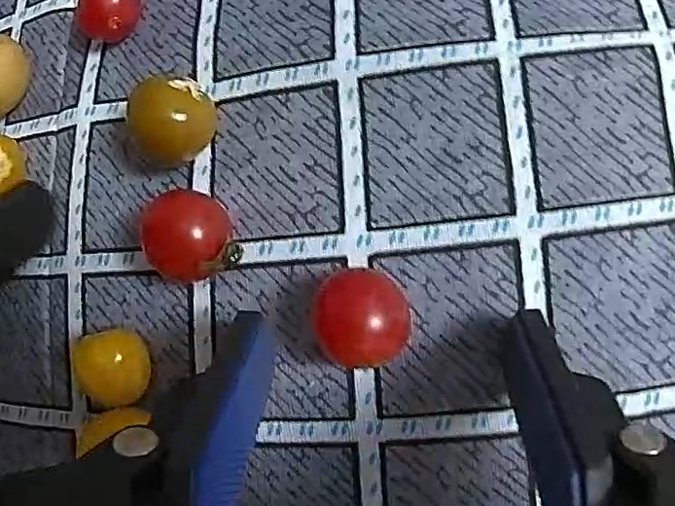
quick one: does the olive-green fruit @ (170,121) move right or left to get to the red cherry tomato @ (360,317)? right
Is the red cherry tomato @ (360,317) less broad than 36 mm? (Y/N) Y
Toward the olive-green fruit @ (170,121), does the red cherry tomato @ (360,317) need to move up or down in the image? up
